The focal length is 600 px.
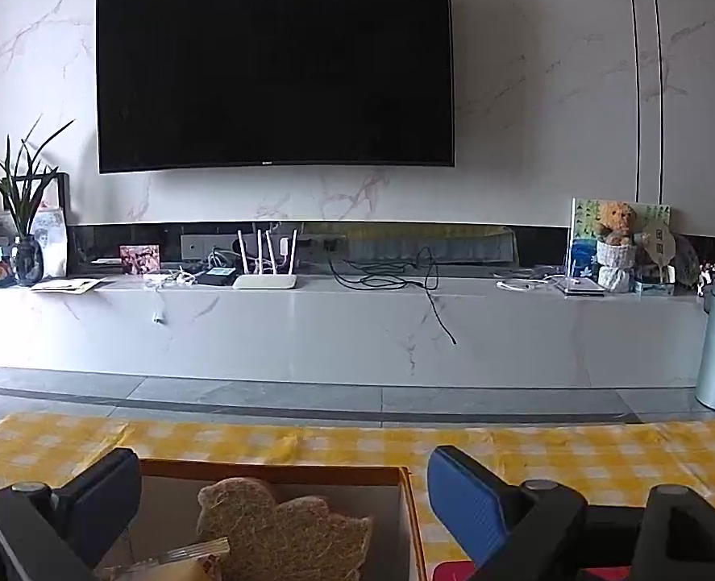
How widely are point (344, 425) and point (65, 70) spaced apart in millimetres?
1569

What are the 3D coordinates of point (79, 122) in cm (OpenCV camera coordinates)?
(-97.8, -61.6, 193.4)

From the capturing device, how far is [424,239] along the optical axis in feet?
6.58

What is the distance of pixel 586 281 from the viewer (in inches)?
75.91

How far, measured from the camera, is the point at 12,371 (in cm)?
184.9

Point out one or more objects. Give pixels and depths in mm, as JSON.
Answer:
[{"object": "wall TV", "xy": [273, 63], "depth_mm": 1781}, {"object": "tan loofah sponge", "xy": [289, 550], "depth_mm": 345}, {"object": "teddy bear", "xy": [616, 224], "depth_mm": 1857}, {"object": "white TV bench", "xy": [297, 325], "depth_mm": 1816}, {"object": "cardboard box", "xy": [281, 471], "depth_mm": 391}, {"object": "yellow checked cloth", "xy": [604, 470], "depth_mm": 592}]

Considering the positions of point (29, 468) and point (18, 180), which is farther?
point (18, 180)

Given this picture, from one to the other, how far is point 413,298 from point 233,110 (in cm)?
81.0

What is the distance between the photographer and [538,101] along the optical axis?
1874mm

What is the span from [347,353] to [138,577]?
5.015 feet

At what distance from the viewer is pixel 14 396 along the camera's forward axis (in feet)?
5.47

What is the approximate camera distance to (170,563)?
314 mm

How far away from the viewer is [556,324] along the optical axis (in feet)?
5.86

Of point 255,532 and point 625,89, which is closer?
point 255,532

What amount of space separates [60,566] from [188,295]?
1809 millimetres

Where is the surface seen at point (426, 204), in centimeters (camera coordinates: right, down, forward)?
(23.1, -28.4, 197.0)

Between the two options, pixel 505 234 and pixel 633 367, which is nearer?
pixel 633 367

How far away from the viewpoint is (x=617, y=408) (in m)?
1.68
